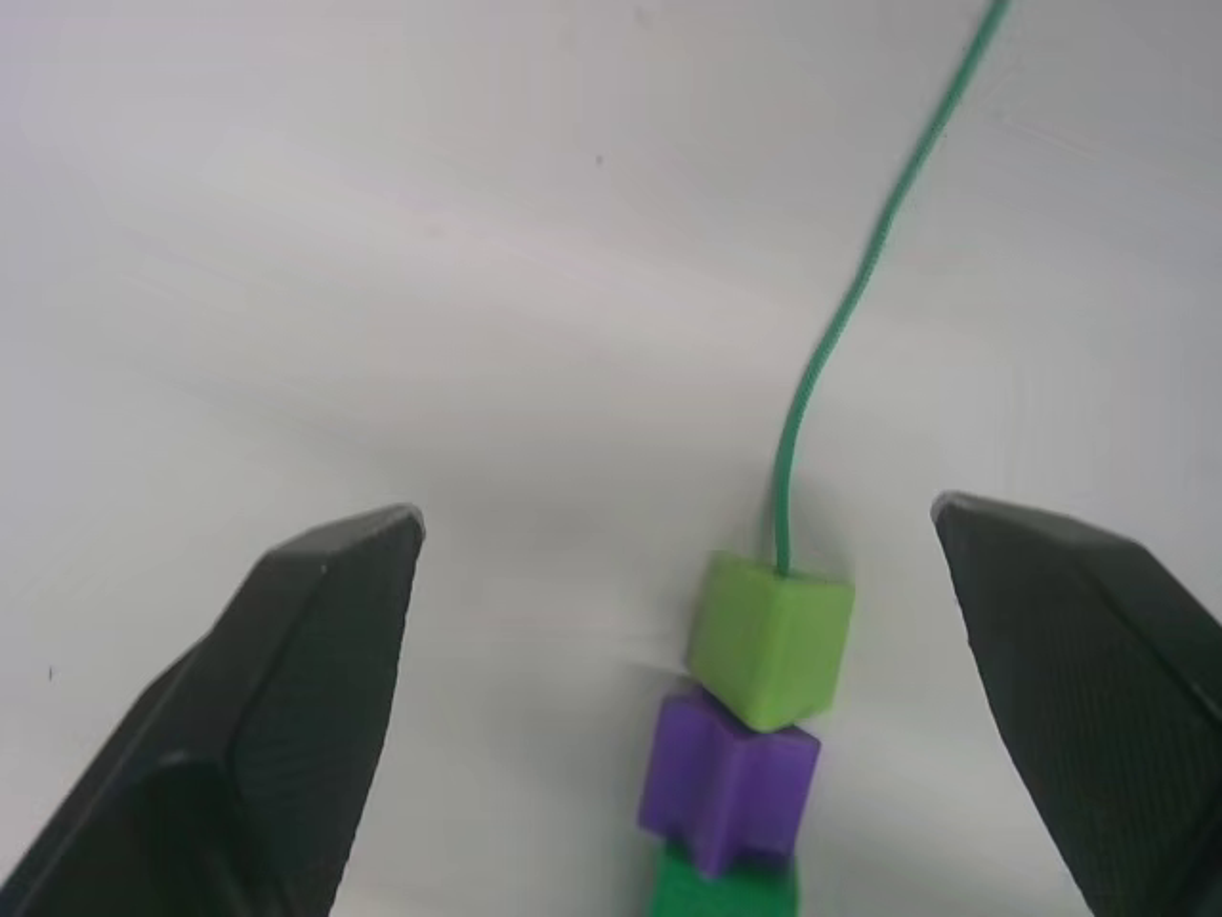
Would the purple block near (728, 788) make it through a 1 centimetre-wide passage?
nope
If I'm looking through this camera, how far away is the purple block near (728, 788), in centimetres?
13.9
